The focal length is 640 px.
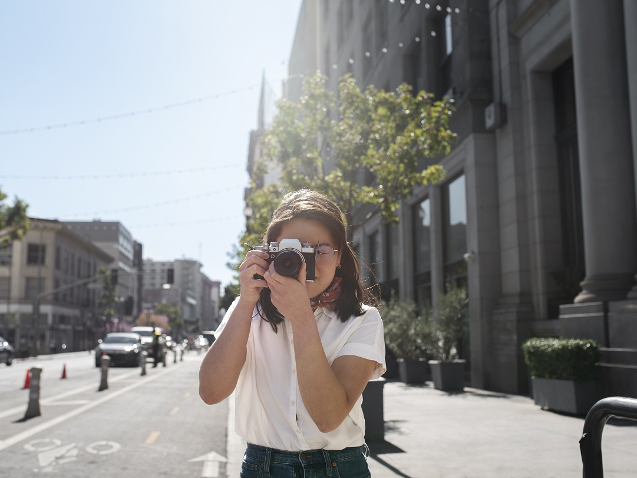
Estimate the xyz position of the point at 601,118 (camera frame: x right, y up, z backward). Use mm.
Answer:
(5419, 2315, -12303)

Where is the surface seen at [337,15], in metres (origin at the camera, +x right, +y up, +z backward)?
(1.18, 13.56, -38.74)

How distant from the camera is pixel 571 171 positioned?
15.3m

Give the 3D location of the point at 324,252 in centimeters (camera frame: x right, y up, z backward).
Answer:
(2, -5, -225)

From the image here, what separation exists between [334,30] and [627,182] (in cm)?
3027

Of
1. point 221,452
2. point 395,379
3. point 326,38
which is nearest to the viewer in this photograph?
point 221,452

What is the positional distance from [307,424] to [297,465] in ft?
0.50

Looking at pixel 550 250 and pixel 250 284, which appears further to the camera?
pixel 550 250

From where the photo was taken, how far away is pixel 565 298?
1491 centimetres

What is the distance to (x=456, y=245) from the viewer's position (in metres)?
20.0

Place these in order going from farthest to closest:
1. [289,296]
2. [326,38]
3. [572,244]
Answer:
1. [326,38]
2. [572,244]
3. [289,296]

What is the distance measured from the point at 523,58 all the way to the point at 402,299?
10.7 metres

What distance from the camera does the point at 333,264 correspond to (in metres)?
2.28

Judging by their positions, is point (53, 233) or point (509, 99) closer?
point (509, 99)

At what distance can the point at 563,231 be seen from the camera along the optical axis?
15.4 m

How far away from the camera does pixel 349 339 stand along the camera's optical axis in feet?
7.30

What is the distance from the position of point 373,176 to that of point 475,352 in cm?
1321

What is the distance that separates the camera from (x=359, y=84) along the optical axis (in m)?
31.6

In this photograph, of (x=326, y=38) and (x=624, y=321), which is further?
(x=326, y=38)

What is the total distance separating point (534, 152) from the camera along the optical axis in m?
15.6

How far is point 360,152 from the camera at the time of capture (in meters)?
12.4

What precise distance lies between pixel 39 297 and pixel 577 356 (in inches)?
1940

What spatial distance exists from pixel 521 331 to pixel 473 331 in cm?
206
